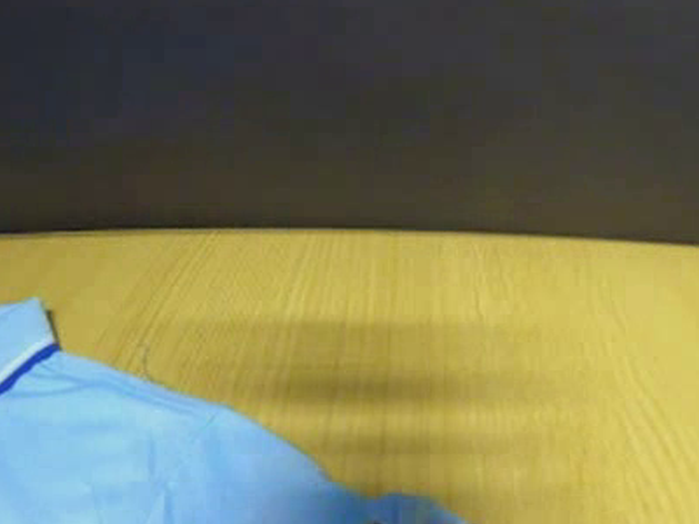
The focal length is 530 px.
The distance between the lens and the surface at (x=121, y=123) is 295 mm.
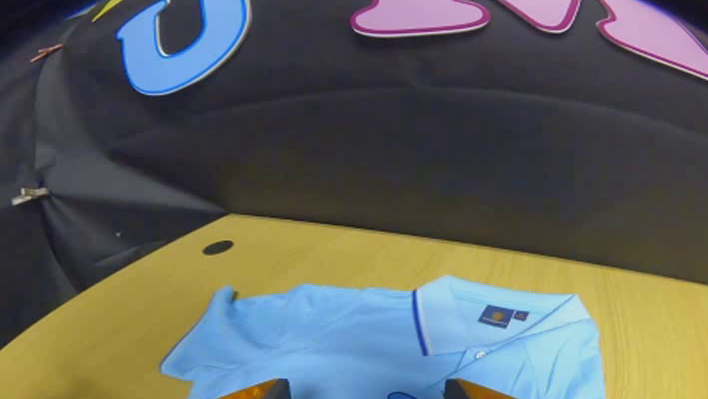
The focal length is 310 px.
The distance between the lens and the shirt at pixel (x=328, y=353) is 227 mm.
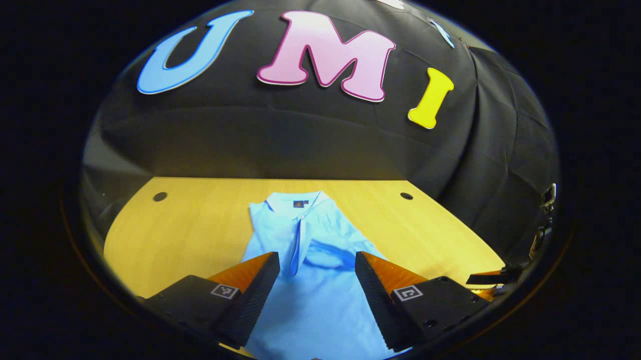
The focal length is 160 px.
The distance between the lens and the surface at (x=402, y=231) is 344 mm.
